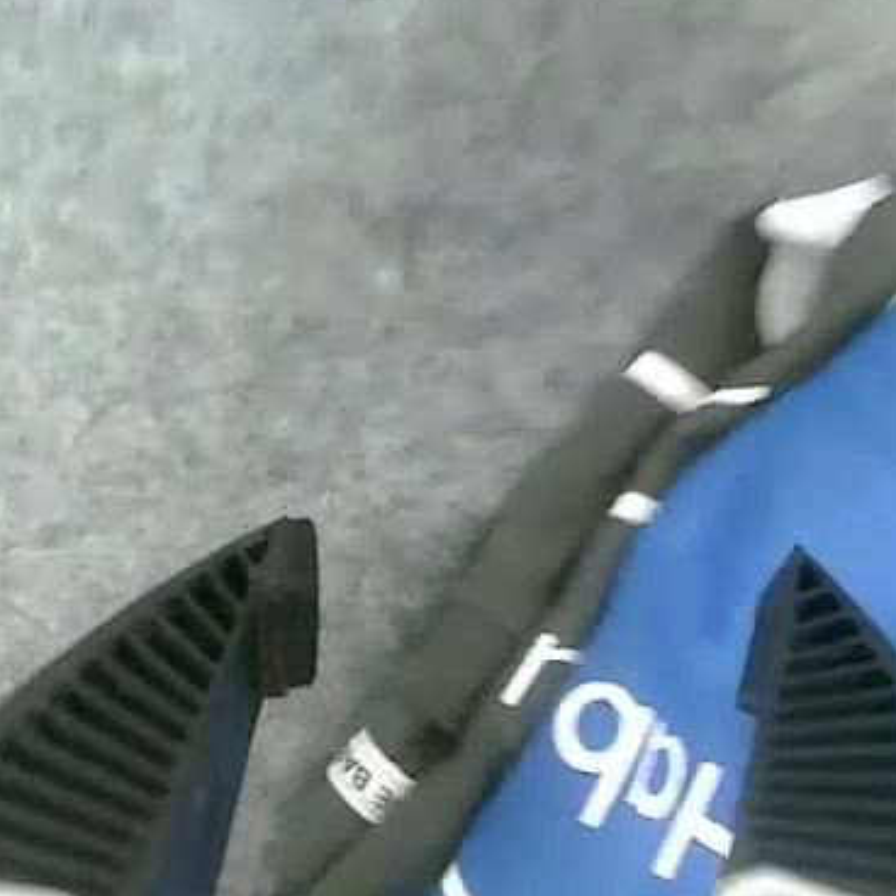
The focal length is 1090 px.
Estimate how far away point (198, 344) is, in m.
0.174
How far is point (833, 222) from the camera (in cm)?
17.4
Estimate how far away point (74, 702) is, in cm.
9.9
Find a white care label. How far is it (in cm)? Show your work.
Location: (368, 780)
Edge pixels: (341, 752), (393, 803)
Apparent size = sqrt((393 - 341)^2 + (803 - 752)^2) = 73 px
Real size ≈ 1.2 cm
Distance from the camera = focal length * real size / apparent size = 1090 * 1.2 / 73 = 17.9 cm
